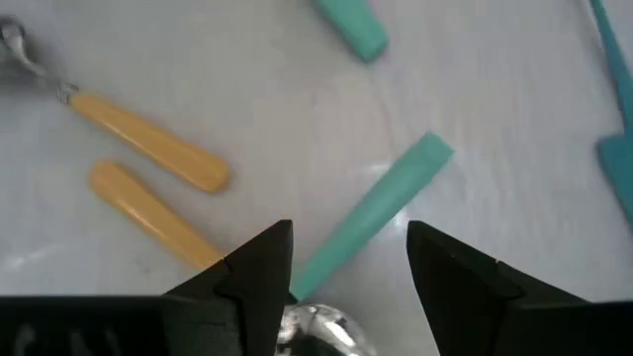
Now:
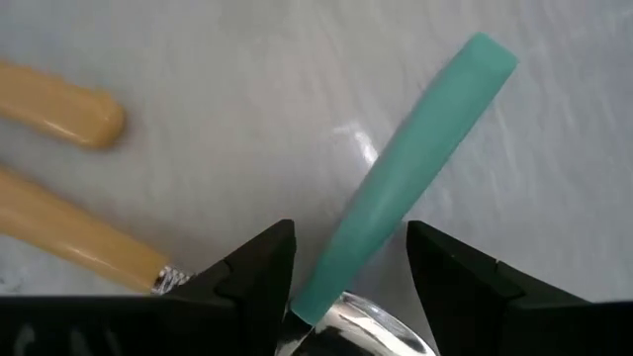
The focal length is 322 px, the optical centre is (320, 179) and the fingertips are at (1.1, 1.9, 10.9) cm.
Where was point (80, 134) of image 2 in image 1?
[198, 182]
